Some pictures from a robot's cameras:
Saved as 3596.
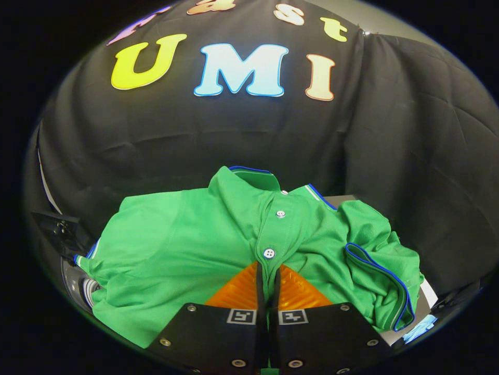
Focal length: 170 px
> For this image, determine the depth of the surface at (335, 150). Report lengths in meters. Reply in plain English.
0.779 metres.
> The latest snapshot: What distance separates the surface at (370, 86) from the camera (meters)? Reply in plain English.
0.517 metres, roughly.
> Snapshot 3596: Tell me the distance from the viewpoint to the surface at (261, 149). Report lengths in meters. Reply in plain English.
0.727 metres from the camera.
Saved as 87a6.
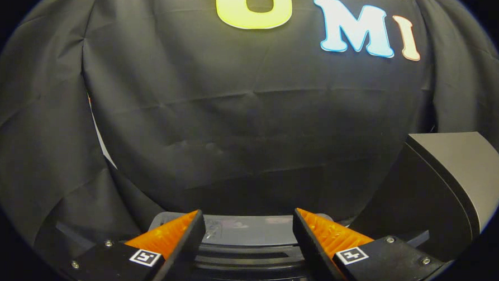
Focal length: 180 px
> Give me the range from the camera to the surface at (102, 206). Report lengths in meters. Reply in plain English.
Approximately 0.442 metres.
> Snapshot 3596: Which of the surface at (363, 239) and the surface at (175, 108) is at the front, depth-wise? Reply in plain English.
The surface at (363, 239), by the look of it.
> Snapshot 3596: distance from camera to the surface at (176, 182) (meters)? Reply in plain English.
Depth: 0.724 metres.
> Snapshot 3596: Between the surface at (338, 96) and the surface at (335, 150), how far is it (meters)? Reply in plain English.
Looks like 0.330 metres.
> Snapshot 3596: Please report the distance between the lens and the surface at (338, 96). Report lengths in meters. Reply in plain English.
About 0.617 metres.
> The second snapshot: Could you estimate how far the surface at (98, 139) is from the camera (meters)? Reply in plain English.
0.459 metres, roughly.
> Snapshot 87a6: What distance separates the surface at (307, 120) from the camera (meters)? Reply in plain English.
Depth: 0.694 metres.
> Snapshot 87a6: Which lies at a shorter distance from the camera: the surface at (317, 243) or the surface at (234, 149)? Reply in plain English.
The surface at (317, 243) is closest.
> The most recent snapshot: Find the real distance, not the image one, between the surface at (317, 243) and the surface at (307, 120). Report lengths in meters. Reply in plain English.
They're about 0.654 metres apart.
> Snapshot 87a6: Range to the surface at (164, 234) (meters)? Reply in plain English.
Depth: 0.099 metres.
